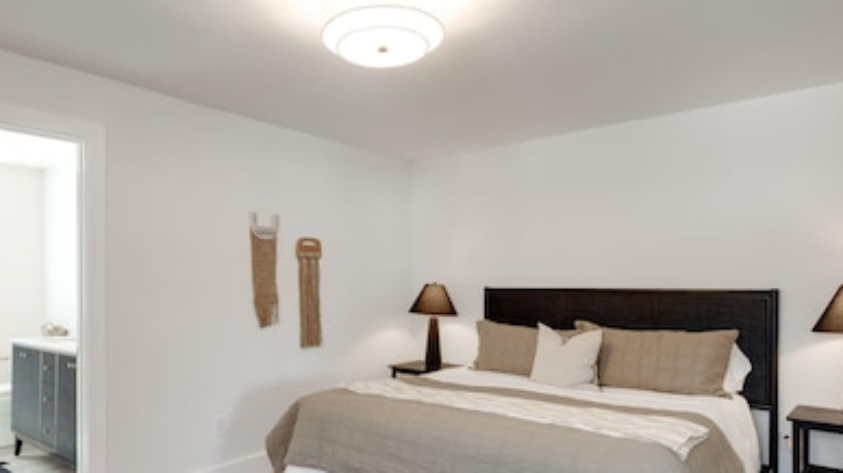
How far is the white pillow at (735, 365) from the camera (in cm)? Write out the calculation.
Edges: (737, 344), (725, 393)
True span: about 29.7 cm
Span in pixels = sqrt((737 - 725)^2 + (393 - 344)^2) = 50 px
Focal length: about 580 px
Depth = focal length * true span / span in pixels = 580 * 29.7 / 50 = 344.5 cm
